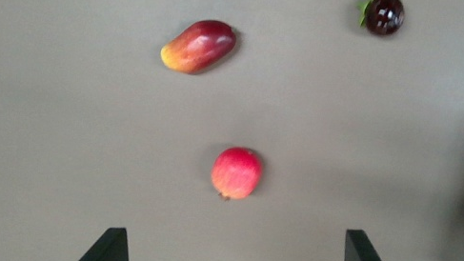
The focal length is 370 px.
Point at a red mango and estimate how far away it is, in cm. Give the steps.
Position in the image: (209, 40)
Opposite edges: (170, 68), (228, 25)
Size in pixels = √((228 - 170)² + (68 - 25)²) = 72 px
Real size ≈ 11.3 cm
Depth = focal length · real size / size in pixels = 370 · 11.3 / 72 = 58.1 cm
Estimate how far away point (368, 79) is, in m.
0.585
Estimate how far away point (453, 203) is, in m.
0.590
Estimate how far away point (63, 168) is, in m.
0.667
